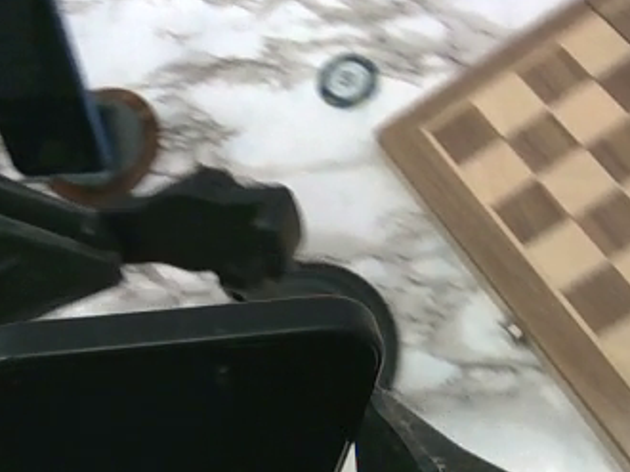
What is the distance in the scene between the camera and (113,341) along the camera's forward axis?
0.11m

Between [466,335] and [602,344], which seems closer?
[602,344]

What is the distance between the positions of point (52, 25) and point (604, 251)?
32.7cm

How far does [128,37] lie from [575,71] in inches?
12.37

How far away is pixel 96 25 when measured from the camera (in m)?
0.58

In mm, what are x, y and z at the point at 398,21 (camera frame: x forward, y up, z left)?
(531, 142, -53)

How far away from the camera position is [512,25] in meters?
0.51

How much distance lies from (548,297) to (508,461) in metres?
0.09

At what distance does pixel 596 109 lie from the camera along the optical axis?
0.46m

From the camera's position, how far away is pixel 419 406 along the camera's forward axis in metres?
0.43

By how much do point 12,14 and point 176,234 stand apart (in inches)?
9.23

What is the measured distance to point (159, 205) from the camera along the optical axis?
0.847 feet

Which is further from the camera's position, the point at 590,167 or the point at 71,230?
the point at 590,167

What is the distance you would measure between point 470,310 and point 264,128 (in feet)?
0.60

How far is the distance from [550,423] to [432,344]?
0.249ft

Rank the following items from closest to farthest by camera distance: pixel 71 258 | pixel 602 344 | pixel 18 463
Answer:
pixel 18 463, pixel 71 258, pixel 602 344

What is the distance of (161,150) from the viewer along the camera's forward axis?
530mm

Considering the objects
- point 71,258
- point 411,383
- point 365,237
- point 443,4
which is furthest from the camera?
point 443,4

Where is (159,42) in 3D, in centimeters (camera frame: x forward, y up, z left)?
(56.5, 14.4, 11.7)

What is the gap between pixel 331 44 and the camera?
53.5 cm

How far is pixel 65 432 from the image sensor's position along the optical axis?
12.0cm

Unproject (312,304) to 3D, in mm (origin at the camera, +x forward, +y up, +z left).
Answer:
(122, -11, 1)
